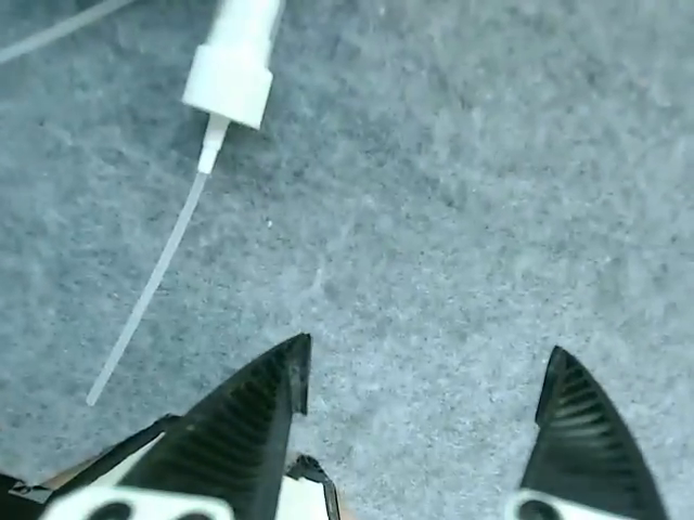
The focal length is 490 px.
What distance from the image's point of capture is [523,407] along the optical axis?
7.44 inches

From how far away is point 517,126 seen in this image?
0.159m

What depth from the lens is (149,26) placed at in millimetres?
146

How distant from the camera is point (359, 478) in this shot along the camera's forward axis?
0.637ft

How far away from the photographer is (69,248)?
6.41 inches

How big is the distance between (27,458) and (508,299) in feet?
0.618

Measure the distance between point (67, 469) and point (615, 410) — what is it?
0.622 ft

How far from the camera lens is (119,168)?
0.157 meters

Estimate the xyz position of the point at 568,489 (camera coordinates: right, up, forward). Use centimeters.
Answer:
(3.4, -3.7, 7.9)

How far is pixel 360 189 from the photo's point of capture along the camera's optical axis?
0.162 meters

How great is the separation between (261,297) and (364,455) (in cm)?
7.6

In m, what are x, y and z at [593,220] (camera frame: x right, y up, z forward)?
(0.081, 0.014, 0.169)

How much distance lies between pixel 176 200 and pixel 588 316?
15.0 centimetres

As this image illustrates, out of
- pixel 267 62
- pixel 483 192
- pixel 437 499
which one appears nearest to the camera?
pixel 267 62

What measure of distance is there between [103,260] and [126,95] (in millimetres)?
54

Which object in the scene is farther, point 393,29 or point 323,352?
point 323,352

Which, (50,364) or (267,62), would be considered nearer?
(267,62)

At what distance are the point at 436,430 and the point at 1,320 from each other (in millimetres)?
161

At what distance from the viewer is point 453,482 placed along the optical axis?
19.8 cm

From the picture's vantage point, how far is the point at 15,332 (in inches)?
6.68

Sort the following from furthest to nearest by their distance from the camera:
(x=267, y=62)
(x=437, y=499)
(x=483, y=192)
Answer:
(x=437, y=499) > (x=483, y=192) > (x=267, y=62)

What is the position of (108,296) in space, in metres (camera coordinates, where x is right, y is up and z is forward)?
(-0.085, -0.012, 0.168)
